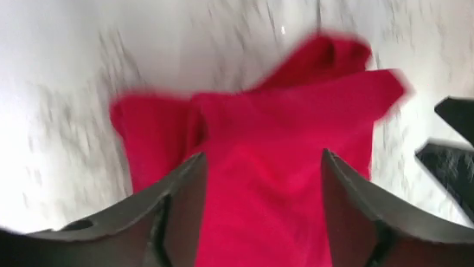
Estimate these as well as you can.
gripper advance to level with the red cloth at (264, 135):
1.7 inches.
